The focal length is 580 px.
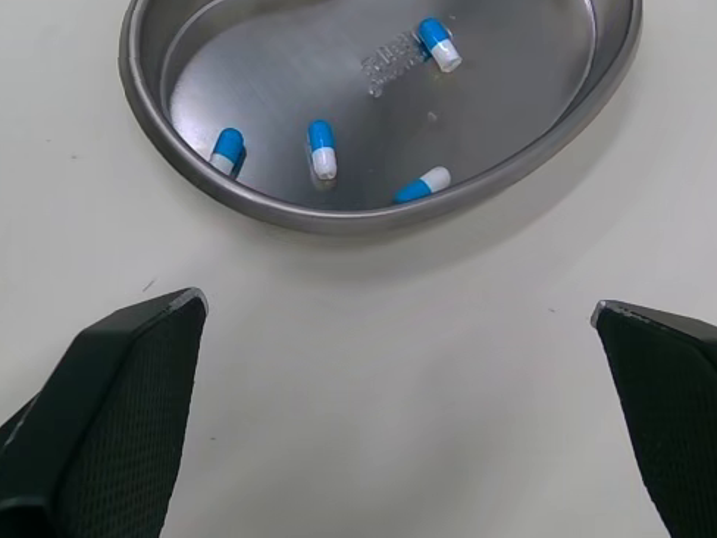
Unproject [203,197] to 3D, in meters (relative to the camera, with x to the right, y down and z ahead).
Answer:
(-0.047, -0.021, 0.173)

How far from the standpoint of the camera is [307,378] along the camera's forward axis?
157 mm

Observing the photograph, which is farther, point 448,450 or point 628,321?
point 448,450

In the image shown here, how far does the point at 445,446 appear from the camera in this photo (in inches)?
6.01

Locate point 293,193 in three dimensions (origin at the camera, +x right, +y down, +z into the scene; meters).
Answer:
(-0.020, -0.023, 0.176)

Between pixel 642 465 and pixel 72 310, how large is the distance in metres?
0.143

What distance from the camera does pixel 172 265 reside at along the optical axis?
0.165 metres

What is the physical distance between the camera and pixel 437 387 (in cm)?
16.1

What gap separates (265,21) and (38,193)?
9.1 centimetres

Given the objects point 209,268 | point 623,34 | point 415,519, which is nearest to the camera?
point 415,519

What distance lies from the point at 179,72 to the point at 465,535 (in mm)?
159

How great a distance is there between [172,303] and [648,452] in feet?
0.249

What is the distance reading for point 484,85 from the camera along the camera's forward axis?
201 millimetres

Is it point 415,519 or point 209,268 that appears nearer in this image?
point 415,519

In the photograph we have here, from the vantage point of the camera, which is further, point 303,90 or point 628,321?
point 303,90

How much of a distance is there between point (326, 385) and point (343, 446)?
0.017 meters

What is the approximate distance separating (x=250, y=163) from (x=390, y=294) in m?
0.059

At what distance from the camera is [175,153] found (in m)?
0.153

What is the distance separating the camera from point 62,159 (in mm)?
170

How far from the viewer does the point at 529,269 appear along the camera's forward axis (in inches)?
7.04

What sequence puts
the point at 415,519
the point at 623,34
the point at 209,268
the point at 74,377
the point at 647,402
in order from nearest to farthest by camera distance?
the point at 74,377, the point at 647,402, the point at 415,519, the point at 209,268, the point at 623,34

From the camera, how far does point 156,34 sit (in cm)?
17.3

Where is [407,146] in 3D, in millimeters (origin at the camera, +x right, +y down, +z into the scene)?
(16, -40, 189)
